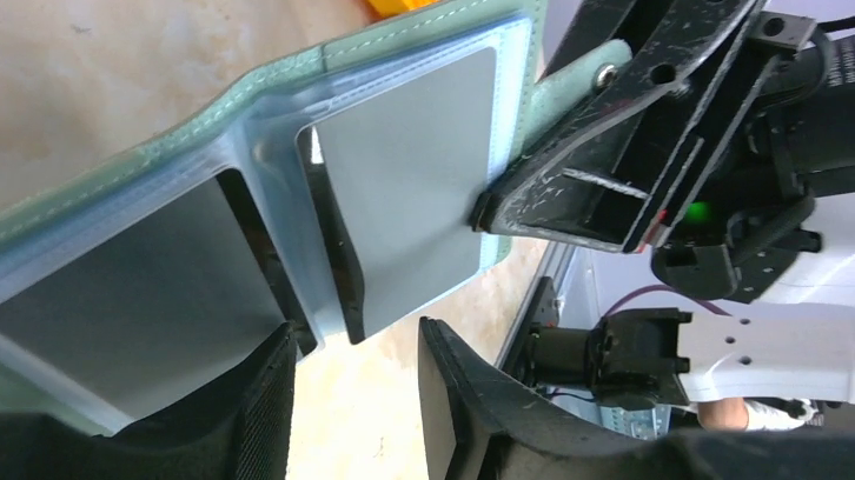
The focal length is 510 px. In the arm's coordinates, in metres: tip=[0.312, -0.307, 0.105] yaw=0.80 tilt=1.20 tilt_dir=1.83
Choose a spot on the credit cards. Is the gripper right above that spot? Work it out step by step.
Credit cards: pixel (399, 184)
Where the gripper would land: (342, 330)
Offset right in the image: about -0.012 m (measured parallel to the ground, though from here the point appears right of the landing spot)
Offset up in the image: about 0.038 m
Image right, in the arm's axes = (cos(yaw), sin(yaw)) = (cos(0.80), sin(0.80)) = (0.697, 0.717)
Image up, in the arm's axes = (-sin(yaw), cos(yaw)) = (-0.717, 0.697)
Move = offset right * image right + offset up * image up = -0.012 * (0.697, 0.717) + 0.038 * (-0.717, 0.697) = (-0.036, 0.018) m
New position = tip + move = (0.312, -0.307) + (-0.036, 0.018) = (0.276, -0.289) m
Length of the move = sqrt((-0.036)^2 + 0.018^2) = 0.040 m
Lined up (within 0.02 m)? 0.040 >= 0.02, so no
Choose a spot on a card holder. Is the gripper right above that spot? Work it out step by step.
Card holder: pixel (262, 160)
Where the gripper would land: (342, 330)
Offset right in the image: about -0.050 m
Offset up in the image: about 0.038 m
Image right, in the arm's axes = (cos(yaw), sin(yaw)) = (cos(0.80), sin(0.80)) = (0.697, 0.717)
Image up, in the arm's axes = (-sin(yaw), cos(yaw)) = (-0.717, 0.697)
Move = offset right * image right + offset up * image up = -0.050 * (0.697, 0.717) + 0.038 * (-0.717, 0.697) = (-0.062, -0.009) m
New position = tip + move = (0.312, -0.307) + (-0.062, -0.009) = (0.250, -0.316) m
Length of the move = sqrt((-0.062)^2 + (-0.009)^2) = 0.063 m
Lined up (within 0.02 m)? 0.063 >= 0.02, so no
